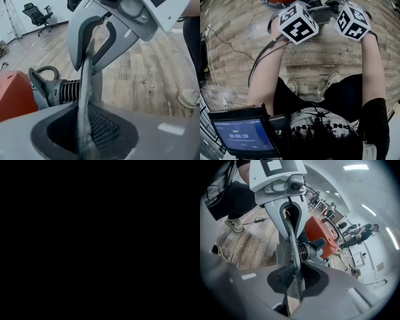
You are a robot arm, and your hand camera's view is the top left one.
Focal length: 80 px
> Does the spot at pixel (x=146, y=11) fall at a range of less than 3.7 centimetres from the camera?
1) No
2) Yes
1
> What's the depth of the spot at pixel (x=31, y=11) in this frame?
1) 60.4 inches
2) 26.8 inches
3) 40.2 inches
1
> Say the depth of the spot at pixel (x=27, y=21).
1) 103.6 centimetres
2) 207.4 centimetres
2
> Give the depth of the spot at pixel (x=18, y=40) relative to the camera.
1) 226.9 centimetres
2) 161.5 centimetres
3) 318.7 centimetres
1
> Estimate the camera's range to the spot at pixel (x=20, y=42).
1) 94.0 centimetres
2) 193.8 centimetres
2
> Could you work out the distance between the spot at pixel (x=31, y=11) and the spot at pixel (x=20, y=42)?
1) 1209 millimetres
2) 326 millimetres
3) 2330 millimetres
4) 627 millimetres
1
